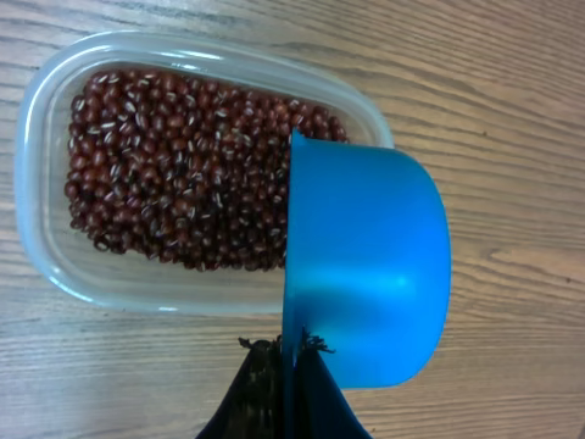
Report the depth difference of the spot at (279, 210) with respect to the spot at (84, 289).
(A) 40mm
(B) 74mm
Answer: A
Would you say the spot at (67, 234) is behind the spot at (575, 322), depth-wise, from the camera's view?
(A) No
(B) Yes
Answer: A
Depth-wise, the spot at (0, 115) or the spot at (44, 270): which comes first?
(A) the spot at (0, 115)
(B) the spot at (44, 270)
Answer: B
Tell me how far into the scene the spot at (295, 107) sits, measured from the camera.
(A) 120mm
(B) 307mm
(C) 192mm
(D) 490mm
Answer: C
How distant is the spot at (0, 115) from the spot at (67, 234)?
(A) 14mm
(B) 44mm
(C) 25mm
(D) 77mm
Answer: D
